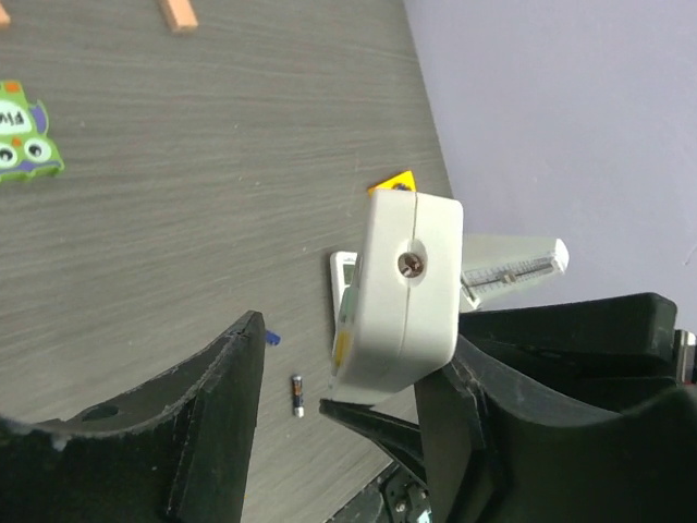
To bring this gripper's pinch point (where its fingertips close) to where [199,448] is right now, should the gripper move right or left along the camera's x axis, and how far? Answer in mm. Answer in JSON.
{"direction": "left", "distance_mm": 23}

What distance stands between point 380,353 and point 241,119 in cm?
46.8

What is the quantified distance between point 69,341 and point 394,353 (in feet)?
1.13

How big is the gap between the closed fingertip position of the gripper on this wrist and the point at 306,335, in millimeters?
388

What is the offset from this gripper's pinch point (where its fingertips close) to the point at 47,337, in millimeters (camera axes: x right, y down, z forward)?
(-221, 37, 198)

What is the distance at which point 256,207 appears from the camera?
0.51 meters

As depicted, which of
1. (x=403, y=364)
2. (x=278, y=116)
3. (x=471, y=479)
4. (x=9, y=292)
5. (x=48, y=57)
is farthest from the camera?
(x=278, y=116)

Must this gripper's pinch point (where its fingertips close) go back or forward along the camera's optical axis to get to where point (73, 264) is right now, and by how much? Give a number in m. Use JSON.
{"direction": "forward", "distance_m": 0.219}

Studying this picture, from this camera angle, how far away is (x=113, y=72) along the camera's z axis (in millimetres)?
417

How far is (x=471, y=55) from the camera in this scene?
79.7cm

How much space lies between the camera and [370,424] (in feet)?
0.62

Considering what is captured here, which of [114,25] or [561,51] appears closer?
[114,25]

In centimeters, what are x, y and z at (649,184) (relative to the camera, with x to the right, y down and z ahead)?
(43.5, -11.1, 67.0)

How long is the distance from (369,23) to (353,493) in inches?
26.08

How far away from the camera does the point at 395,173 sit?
0.71 m

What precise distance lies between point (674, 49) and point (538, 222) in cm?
29.8

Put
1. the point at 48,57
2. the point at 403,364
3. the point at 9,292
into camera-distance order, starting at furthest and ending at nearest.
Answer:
the point at 48,57, the point at 9,292, the point at 403,364

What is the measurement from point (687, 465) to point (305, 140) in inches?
22.59

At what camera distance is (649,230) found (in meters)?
0.68

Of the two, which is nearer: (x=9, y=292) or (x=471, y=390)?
(x=471, y=390)

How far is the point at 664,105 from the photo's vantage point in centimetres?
64.0

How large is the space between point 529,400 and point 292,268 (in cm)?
46.5

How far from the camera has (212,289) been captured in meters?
0.45

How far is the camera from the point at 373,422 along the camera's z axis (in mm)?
190

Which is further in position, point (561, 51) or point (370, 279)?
point (561, 51)

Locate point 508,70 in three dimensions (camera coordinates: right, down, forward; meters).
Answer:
(0.261, -0.312, 0.763)

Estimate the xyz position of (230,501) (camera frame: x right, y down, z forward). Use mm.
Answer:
(-24, 49, 96)
